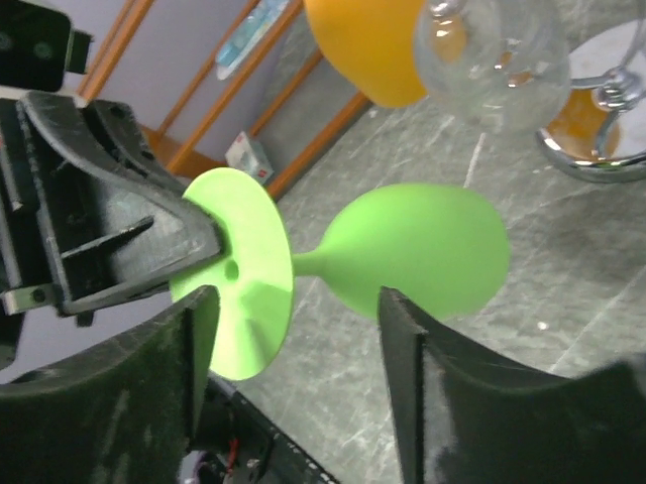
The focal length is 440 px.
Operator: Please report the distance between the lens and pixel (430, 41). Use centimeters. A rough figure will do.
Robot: 20 centimeters.
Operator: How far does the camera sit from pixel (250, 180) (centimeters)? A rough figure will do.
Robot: 15 centimeters.
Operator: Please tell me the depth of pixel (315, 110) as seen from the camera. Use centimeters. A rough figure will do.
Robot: 69 centimeters.
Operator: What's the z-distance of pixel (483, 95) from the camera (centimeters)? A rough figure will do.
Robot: 21 centimeters.
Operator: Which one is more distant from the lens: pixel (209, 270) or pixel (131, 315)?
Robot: Pixel (131, 315).
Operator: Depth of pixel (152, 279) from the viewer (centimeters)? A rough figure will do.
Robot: 17 centimeters.
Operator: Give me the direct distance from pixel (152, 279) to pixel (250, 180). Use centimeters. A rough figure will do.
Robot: 6 centimeters.
